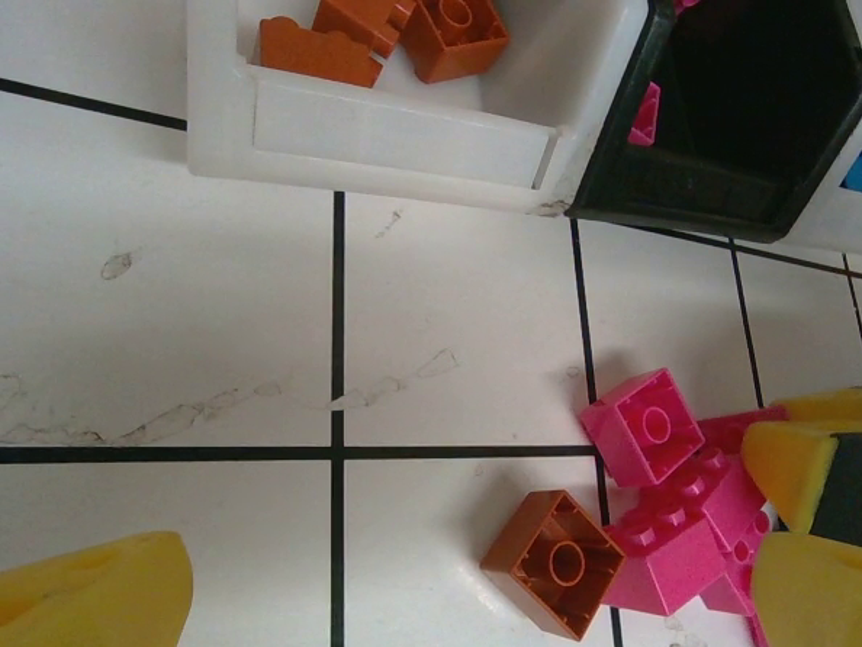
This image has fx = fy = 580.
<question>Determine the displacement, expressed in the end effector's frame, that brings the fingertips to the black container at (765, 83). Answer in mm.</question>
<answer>right: 127 millimetres, up: 67 millimetres, forward: 200 millimetres</answer>
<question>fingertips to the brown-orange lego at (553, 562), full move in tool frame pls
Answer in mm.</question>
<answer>right: 27 millimetres, down: 69 millimetres, forward: 65 millimetres</answer>
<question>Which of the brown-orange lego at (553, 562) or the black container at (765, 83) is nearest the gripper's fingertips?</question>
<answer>the brown-orange lego</answer>
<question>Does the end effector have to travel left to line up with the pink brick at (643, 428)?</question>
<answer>no</answer>
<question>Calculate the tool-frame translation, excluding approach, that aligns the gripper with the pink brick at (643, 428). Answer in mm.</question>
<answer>right: 62 millimetres, down: 41 millimetres</answer>
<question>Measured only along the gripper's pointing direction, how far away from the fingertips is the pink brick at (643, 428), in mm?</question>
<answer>100 millimetres</answer>
